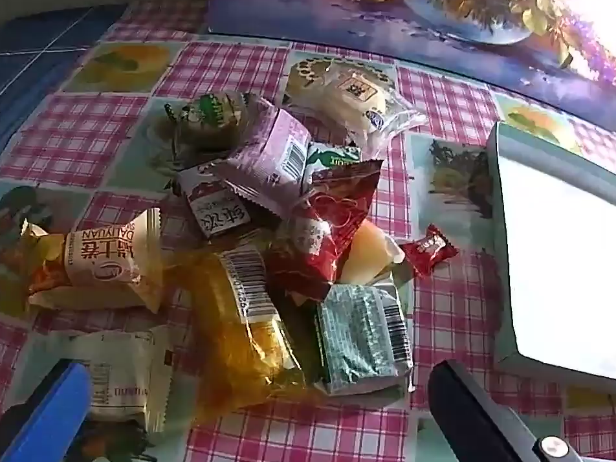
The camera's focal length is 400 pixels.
Input: Sanity check: how long is the red pack seen at 311,240 really? [cm] A rough figure will do.
Output: 8
